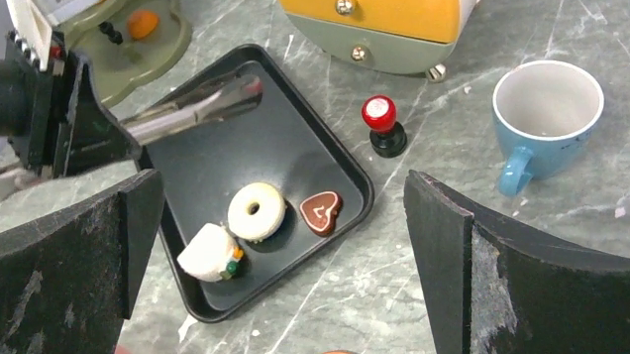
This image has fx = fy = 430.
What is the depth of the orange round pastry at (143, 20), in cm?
80.5
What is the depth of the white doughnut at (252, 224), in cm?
47.2
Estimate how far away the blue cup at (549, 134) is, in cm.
39.6
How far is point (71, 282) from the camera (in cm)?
9.0
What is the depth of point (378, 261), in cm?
43.8
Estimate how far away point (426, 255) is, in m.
0.124
